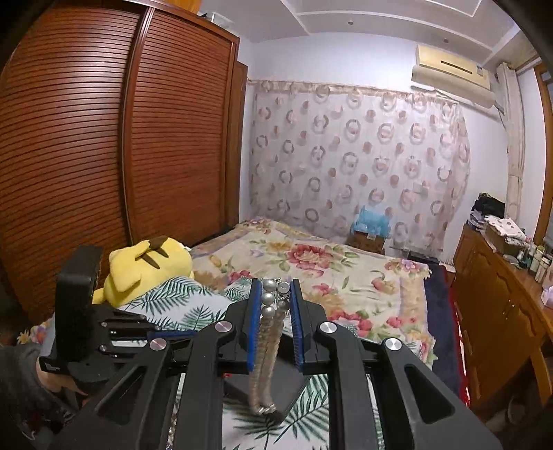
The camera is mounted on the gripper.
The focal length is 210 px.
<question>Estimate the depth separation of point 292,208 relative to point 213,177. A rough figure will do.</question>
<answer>~1.0m</answer>
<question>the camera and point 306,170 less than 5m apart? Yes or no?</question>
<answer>Yes</answer>
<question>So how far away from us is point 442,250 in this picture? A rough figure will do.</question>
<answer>~1.6m</answer>
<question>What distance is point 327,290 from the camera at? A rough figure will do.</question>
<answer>~1.0m</answer>
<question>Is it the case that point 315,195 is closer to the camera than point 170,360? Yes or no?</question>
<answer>No</answer>
